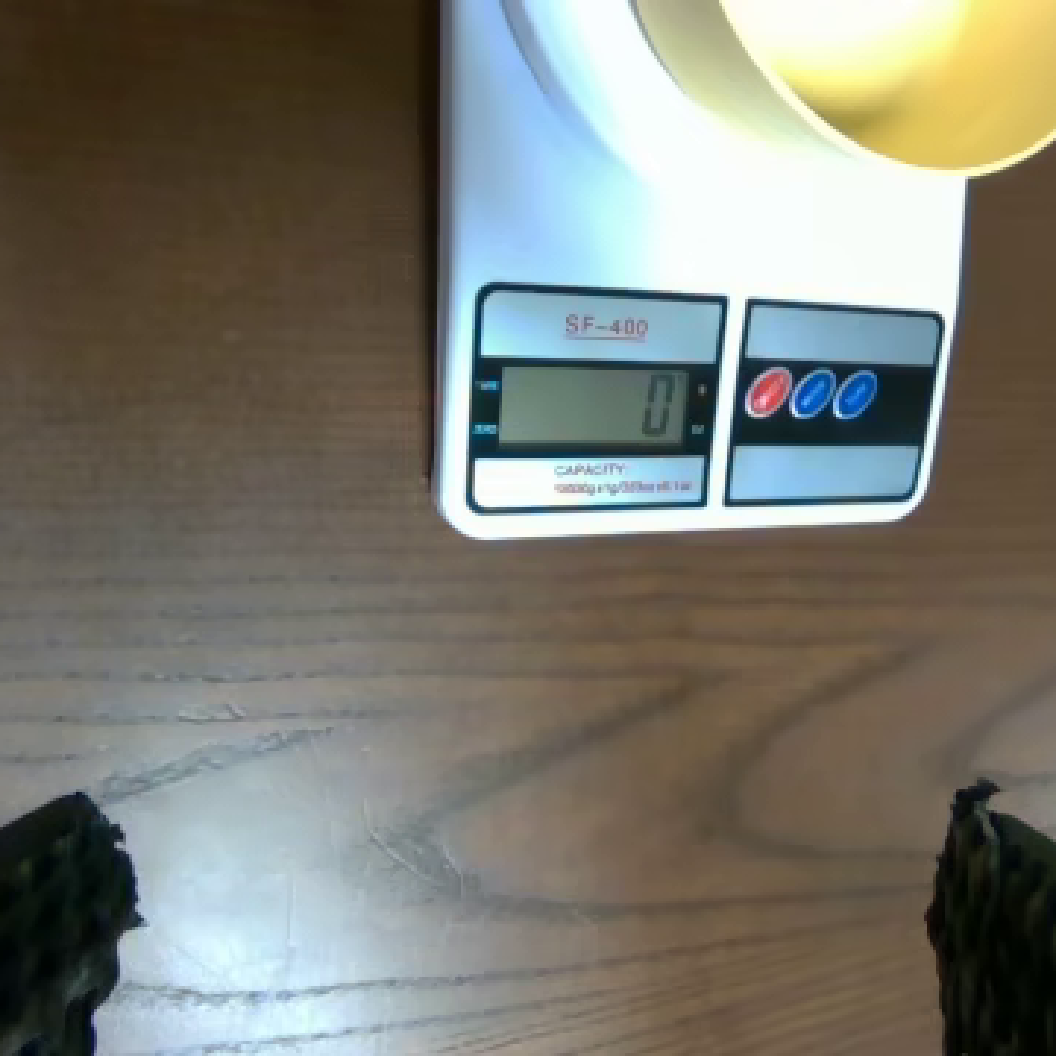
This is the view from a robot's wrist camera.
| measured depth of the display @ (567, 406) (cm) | 24 |
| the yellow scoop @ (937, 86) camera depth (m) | 0.23 |
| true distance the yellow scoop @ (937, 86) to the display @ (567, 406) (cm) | 12 |
